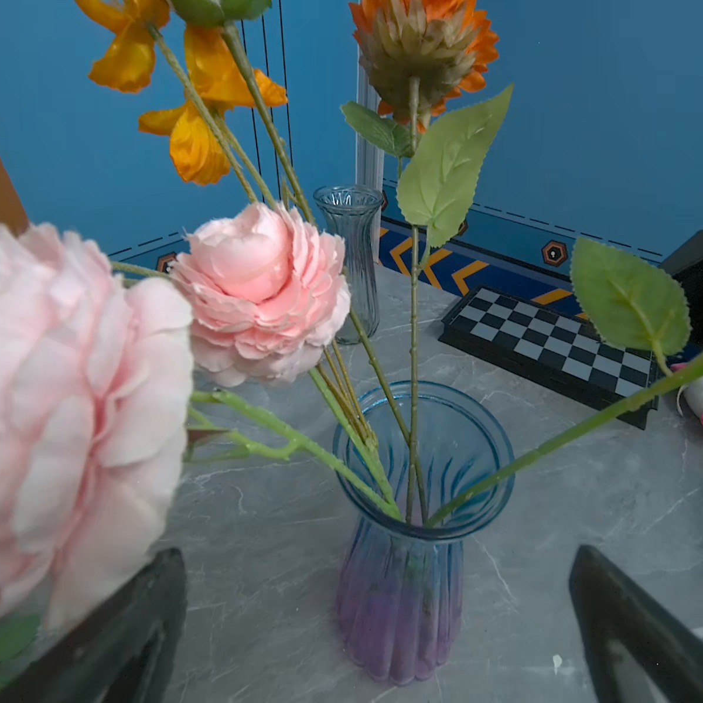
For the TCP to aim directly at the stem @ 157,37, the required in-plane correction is 91 mm to the left and 122 mm up.
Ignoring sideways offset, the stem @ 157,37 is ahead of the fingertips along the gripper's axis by 142 mm.
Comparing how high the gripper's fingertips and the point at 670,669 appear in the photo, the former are higher.
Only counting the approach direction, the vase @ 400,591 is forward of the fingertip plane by 101 mm.
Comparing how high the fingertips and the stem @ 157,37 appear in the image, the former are lower.
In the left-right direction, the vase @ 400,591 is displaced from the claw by 15 mm to the right.
